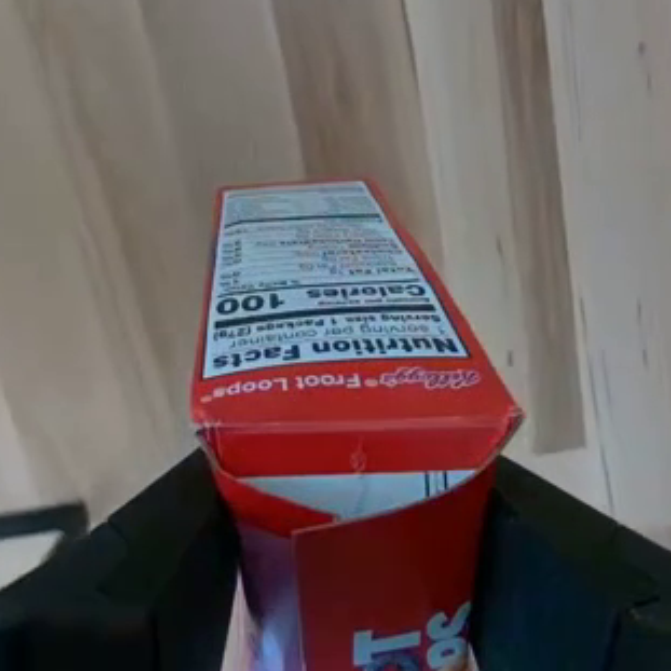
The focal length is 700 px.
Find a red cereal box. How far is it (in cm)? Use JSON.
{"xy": [359, 415], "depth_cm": 8.0}
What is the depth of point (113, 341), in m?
0.271
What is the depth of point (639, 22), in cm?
23.1
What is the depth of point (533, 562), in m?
0.073
